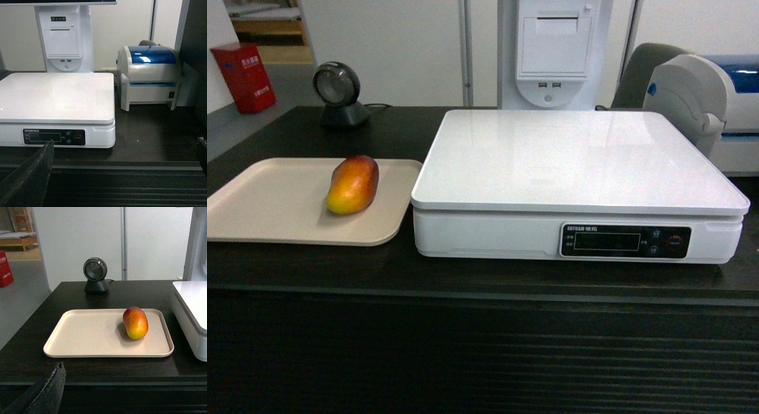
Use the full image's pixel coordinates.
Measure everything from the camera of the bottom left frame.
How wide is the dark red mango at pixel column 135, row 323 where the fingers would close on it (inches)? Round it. Looks like 2 inches.
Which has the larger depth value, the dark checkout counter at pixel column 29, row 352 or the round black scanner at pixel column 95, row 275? The round black scanner sits farther back.
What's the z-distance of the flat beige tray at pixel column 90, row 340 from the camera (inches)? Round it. 19 inches from the camera.
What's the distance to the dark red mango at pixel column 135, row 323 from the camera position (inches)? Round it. Approximately 18 inches.
